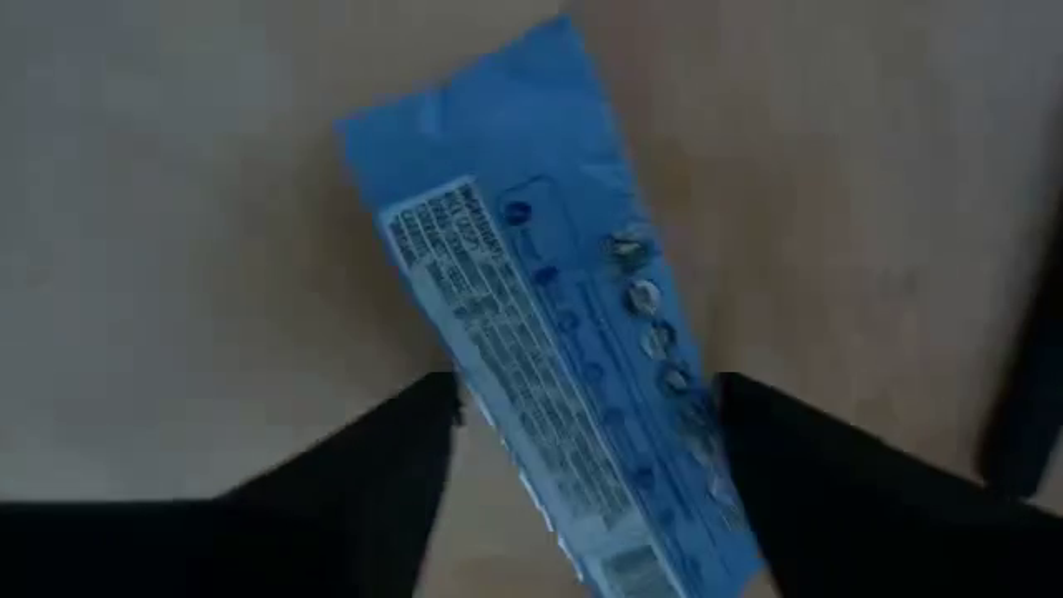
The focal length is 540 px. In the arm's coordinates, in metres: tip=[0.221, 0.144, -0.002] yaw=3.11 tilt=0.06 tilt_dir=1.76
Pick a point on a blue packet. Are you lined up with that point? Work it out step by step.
Blue packet: pixel (489, 163)
Spot straight below the gripper: (586, 393)
Gap right in the picture ~ -0.019 m
Gap up in the picture ~ 0.043 m
Picture right, in the arm's axes = (cos(yaw), sin(yaw)) = (cos(3.11), sin(3.11)) = (-1.000, 0.032)
Picture up, in the arm's axes = (-sin(yaw), cos(yaw)) = (-0.032, -1.000)
Move = gap right * picture right + gap up * picture up = -0.019 * (-1.000, 0.032) + 0.043 * (-0.032, -1.000) = (0.018, -0.044) m
Goal = tip + move = (0.221, 0.144) + (0.018, -0.044) = (0.239, 0.100) m
Length of the move = sqrt(0.018**2 + (-0.044)**2) = 0.048 m
Lined up (within 0.02 m)? 0.048 >= 0.02, so no
